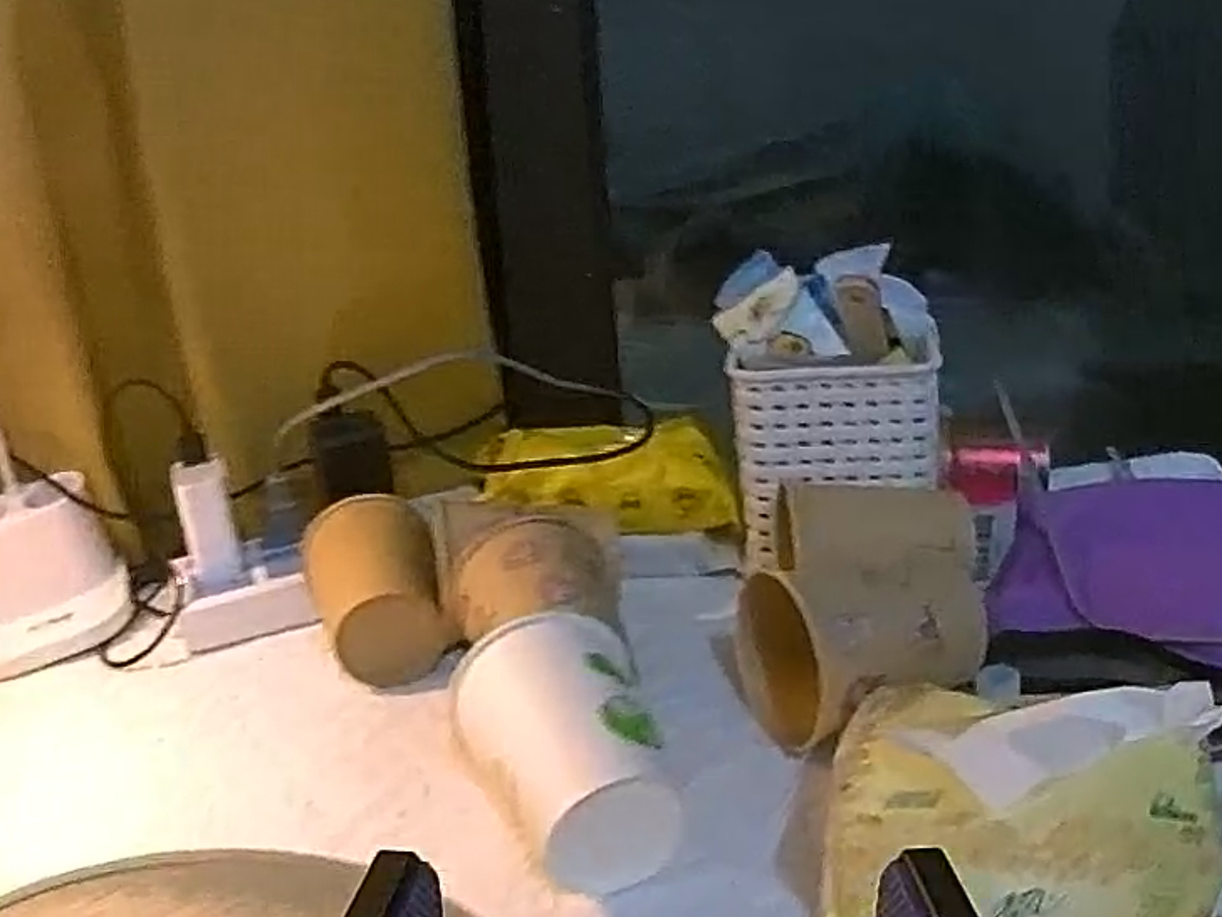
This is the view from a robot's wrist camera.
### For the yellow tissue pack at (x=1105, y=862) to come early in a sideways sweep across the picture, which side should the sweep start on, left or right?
right

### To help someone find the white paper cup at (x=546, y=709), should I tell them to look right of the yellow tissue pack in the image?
no

